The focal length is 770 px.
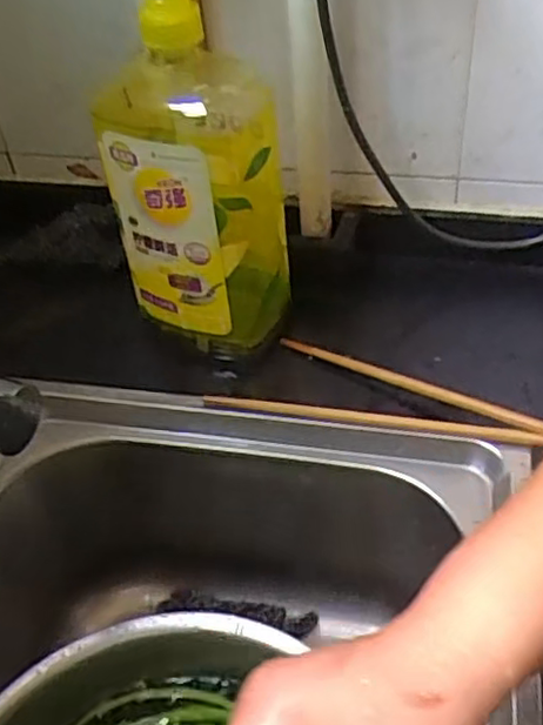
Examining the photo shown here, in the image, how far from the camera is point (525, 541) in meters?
0.286

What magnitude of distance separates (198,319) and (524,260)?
272 millimetres

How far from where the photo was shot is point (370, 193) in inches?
25.42

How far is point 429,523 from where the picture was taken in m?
0.501

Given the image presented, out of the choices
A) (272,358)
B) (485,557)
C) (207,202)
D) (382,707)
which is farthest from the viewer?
(272,358)

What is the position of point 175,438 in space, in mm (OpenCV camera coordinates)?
(-67, 53, 540)

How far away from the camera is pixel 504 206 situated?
0.618m

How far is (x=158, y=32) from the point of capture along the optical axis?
44.6 centimetres

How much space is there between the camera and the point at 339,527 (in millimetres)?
547

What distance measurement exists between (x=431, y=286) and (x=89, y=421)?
0.289 m

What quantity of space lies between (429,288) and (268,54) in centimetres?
22.2

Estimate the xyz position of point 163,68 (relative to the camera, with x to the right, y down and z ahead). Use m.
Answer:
(-0.065, -0.178, 0.468)

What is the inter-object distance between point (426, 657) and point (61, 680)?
324 millimetres

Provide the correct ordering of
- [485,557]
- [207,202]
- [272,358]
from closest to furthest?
[485,557], [207,202], [272,358]

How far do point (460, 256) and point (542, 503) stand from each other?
0.359 metres

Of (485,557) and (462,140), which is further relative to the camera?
(462,140)

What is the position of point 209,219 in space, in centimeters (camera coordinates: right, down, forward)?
(-3.9, -9.2, 49.3)

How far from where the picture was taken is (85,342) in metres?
0.629

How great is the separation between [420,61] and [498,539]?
0.387 metres

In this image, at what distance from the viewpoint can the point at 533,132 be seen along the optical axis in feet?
1.892

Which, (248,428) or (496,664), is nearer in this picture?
(496,664)

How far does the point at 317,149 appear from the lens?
2.067 feet

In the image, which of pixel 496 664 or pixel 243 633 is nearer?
pixel 496 664
